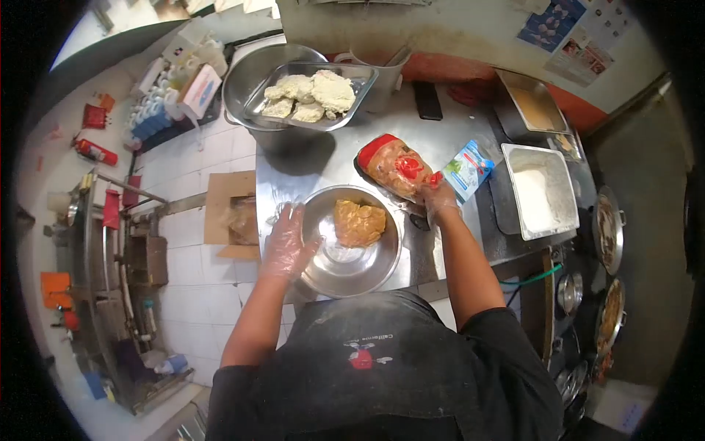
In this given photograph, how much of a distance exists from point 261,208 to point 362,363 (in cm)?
47.7

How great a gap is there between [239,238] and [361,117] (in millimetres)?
851

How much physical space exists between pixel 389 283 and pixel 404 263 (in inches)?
2.50

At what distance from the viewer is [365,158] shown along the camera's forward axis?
570mm

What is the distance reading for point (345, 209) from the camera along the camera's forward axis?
1.800 feet

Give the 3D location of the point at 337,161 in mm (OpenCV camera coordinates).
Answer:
(-60, -168, 606)

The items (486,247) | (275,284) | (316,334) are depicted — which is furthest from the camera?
(486,247)

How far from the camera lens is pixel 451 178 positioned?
593mm

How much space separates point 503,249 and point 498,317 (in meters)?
0.374

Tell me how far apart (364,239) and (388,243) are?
59 millimetres

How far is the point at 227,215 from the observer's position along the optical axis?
3.289 ft

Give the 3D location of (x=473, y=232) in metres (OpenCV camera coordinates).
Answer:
(0.336, 0.030, 0.602)

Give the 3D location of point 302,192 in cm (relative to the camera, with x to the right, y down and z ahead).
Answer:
(-15.3, -7.8, 59.0)

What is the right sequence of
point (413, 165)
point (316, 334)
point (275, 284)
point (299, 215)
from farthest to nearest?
point (413, 165), point (299, 215), point (275, 284), point (316, 334)

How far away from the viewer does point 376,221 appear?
0.530 m

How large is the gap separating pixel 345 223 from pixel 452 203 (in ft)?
0.839

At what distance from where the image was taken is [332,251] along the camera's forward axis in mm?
573

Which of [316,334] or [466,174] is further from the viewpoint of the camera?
[466,174]

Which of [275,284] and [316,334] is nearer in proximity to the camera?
[316,334]

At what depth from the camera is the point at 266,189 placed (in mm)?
576

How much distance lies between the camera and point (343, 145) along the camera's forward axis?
0.613 metres

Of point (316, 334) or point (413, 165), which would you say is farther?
point (413, 165)

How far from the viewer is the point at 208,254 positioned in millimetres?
1281
